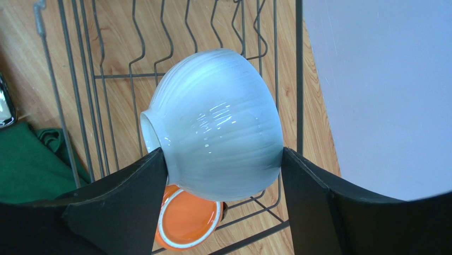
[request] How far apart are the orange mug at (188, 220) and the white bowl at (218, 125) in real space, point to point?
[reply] 153 mm
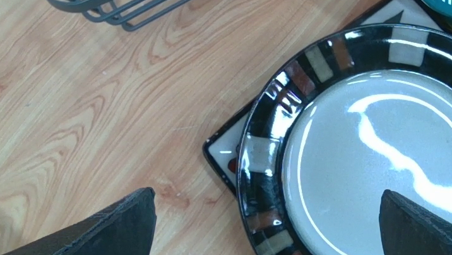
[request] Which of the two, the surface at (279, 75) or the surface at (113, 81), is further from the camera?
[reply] The surface at (113, 81)
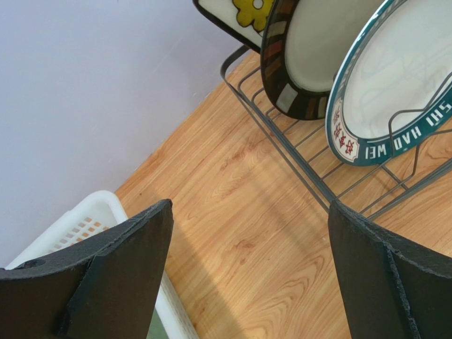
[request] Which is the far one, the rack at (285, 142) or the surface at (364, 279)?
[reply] The rack at (285, 142)
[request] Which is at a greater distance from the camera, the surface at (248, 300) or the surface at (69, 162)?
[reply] The surface at (69, 162)
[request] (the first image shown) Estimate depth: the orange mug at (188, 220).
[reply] 238 mm
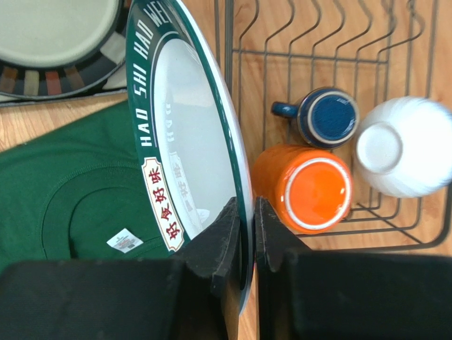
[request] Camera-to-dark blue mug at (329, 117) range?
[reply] 288 mm
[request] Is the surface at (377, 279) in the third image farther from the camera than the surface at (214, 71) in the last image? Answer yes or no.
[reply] No
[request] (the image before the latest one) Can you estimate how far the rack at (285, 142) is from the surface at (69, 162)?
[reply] 309 mm
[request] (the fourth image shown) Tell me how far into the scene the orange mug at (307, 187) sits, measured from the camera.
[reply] 282 mm
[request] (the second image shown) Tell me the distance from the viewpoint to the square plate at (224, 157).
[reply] 315 mm
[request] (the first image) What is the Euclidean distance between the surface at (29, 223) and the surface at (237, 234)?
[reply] 413 mm
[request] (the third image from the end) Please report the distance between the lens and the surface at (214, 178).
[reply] 331 mm
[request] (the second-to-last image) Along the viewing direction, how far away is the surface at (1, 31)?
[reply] 332 mm
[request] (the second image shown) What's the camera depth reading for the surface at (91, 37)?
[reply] 365 mm
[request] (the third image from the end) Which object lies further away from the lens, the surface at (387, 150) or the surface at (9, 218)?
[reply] The surface at (9, 218)
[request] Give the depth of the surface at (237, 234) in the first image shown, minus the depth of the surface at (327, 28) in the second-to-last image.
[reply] 120 mm
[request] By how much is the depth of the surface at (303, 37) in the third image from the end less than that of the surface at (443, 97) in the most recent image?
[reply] 80 mm
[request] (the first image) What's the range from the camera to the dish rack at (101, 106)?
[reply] 282 mm
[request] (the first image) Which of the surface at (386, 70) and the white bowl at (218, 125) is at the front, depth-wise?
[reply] The white bowl at (218, 125)
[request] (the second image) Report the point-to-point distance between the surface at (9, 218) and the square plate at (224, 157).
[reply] 185 mm
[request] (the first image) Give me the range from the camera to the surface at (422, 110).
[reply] 339 mm
